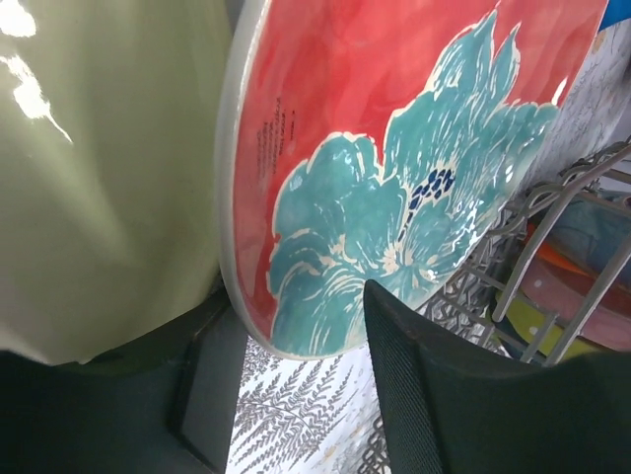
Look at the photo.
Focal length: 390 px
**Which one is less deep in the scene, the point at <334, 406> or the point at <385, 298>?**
point at <385, 298>

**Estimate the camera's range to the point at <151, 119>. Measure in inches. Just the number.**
3.5

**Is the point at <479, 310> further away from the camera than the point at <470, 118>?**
yes

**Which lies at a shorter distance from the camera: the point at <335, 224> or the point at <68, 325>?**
point at <68, 325>

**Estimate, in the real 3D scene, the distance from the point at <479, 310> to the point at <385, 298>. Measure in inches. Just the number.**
13.4

